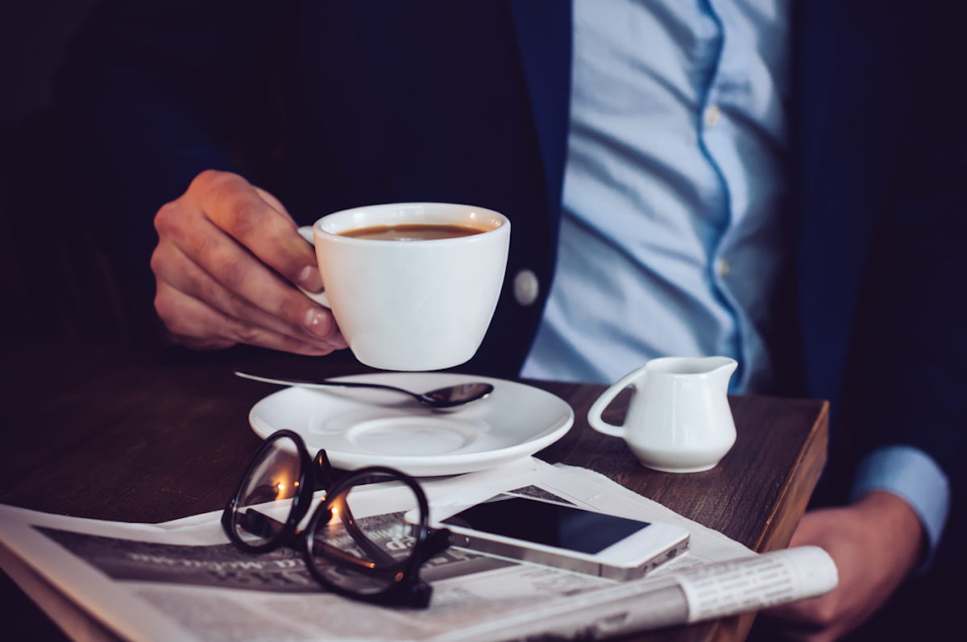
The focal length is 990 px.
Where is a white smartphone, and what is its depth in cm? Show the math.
Pixel: (565, 536)
Endpoints: (435, 515), (686, 549)
Apparent size = sqrt((686 - 435)**2 + (549 - 515)**2) = 253 px
True size ~ 10.2 cm
Distance from the camera = focal length * true size / apparent size = 990 * 10.2 / 253 = 39.9 cm
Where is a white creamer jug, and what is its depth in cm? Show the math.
Pixel: (675, 413)
Endpoints: (591, 426), (727, 403)
Apparent size = sqrt((727 - 591)**2 + (426 - 403)**2) = 138 px
True size ~ 6.7 cm
Distance from the camera = focal length * true size / apparent size = 990 * 6.7 / 138 = 48.1 cm
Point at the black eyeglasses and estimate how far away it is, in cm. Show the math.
Pixel: (334, 523)
Endpoints: (242, 478), (430, 589)
Apparent size = sqrt((430 - 242)**2 + (589 - 478)**2) = 218 px
True size ~ 8.9 cm
Distance from the camera = focal length * true size / apparent size = 990 * 8.9 / 218 = 40.4 cm
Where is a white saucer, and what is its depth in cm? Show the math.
Pixel: (417, 424)
Endpoints: (248, 419), (570, 424)
Apparent size = sqrt((570 - 248)**2 + (424 - 419)**2) = 322 px
True size ~ 17.2 cm
Distance from the camera = focal length * true size / apparent size = 990 * 17.2 / 322 = 52.9 cm
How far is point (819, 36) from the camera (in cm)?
73.6
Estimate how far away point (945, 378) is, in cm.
75.6
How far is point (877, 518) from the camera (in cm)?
67.3
